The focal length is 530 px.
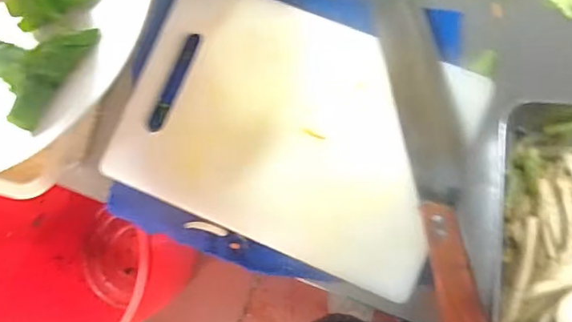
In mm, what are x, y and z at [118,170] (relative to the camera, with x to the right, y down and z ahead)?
(-157, 9, 504)

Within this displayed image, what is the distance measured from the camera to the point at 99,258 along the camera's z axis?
138.1 cm

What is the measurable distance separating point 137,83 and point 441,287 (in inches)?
13.41

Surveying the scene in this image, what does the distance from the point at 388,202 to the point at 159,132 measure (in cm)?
22.6

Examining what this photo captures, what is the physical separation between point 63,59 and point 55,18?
0.04 m

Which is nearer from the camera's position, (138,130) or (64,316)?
(138,130)

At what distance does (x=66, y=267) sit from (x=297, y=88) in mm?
1061

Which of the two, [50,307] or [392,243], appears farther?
[50,307]

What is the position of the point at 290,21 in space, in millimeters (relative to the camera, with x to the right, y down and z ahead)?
(5, -131, 500)

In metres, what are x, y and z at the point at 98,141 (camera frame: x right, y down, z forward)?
(-0.184, -0.019, 0.529)

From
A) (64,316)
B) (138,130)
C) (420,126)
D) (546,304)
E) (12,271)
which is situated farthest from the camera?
(64,316)

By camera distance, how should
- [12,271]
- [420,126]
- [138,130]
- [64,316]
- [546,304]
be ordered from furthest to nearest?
[64,316] → [12,271] → [138,130] → [420,126] → [546,304]

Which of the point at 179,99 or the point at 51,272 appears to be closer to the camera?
the point at 179,99

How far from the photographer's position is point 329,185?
0.48 meters

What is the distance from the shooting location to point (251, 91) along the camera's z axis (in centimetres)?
50.2

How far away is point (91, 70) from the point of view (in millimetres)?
437

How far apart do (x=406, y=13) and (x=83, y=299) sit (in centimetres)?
119.5

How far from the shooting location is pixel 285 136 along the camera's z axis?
1.603 feet

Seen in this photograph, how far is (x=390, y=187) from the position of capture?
46.9cm

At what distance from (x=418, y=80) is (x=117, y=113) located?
0.29 metres

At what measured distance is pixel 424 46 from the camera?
1.568 feet

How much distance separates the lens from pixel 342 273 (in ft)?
1.54

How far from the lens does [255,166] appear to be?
1.612 feet
